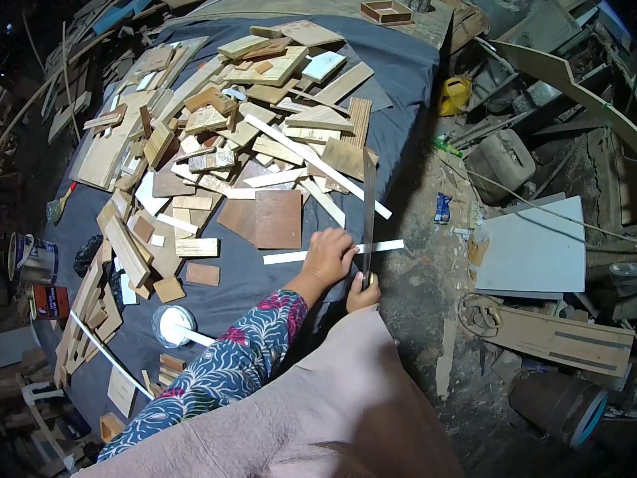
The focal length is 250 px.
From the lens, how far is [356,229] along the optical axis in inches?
18.64

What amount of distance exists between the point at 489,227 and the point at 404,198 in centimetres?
50.3

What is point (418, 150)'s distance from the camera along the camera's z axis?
1236mm

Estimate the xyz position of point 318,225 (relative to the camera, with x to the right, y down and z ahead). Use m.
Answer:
(-0.001, -0.026, 0.475)

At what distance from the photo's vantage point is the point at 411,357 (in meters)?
1.092

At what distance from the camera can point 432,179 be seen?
1.242m

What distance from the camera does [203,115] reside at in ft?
1.515

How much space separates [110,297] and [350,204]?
2.210 feet

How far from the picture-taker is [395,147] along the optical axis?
0.504 meters

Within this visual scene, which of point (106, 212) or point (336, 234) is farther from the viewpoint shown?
point (106, 212)

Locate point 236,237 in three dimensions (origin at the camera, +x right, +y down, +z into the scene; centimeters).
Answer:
(-16.9, -0.3, 48.5)

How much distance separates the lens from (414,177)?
1250 millimetres

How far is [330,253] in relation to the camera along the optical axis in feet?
1.390

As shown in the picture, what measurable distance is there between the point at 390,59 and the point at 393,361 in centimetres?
69.7

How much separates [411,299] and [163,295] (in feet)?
3.562

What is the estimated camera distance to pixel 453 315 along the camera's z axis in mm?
1111

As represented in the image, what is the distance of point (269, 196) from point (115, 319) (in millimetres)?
533

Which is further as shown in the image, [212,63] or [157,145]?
[212,63]

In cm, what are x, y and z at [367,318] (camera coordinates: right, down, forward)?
(9.9, 15.9, 46.9)

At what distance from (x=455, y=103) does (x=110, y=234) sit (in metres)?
1.749

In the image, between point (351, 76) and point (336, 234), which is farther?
point (351, 76)
